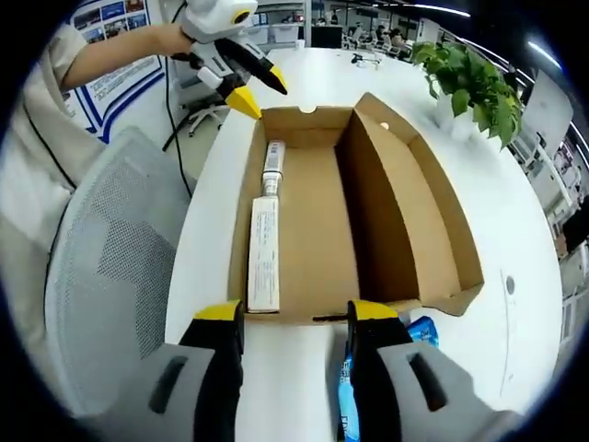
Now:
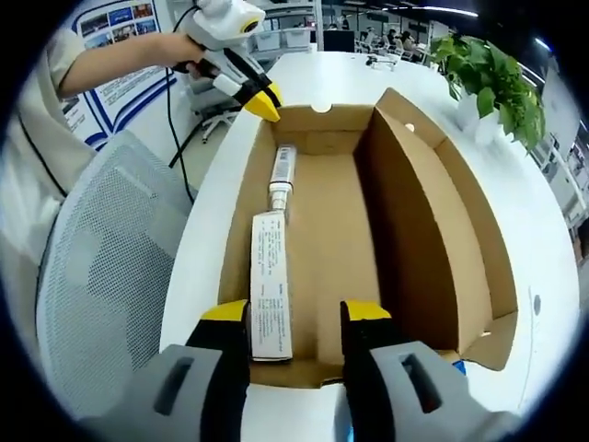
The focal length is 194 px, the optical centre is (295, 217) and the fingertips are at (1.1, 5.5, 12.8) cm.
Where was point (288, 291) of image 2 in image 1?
[279, 258]
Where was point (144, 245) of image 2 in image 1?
[150, 232]
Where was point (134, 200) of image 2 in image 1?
[141, 190]
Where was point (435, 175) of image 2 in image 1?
[404, 168]
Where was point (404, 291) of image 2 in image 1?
[376, 261]
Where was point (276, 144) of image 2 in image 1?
[267, 139]
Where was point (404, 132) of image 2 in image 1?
[378, 130]
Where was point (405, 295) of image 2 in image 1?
[377, 263]
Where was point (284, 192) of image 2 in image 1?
[275, 180]
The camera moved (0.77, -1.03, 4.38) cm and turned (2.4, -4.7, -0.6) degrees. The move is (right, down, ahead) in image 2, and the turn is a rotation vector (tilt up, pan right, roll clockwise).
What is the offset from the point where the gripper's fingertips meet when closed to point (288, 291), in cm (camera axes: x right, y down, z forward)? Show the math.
In image 1: (279, 258)
Lens distortion: too large to triangulate
Depth ≈ 13.0 cm
Right of the camera ≈ -0.4 cm
Down from the camera ≈ 5.2 cm
Offset = (right, down, depth) - fingertips = (-0.4, 5.2, 13.0) - (1.1, 5.5, 12.8) = (-1.5, -0.3, 0.2) cm
Between the fingers? yes
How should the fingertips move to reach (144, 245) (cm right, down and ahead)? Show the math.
In image 1: (150, 232)
Lens distortion: too large to triangulate
Depth ≈ 20.8 cm
Right of the camera ≈ -20.8 cm
Down from the camera ≈ 3.8 cm
Offset = (right, down, depth) - fingertips = (-20.8, 3.8, 20.8) - (1.1, 5.5, 12.8) = (-21.9, -1.7, 8.0) cm
Between the fingers? no
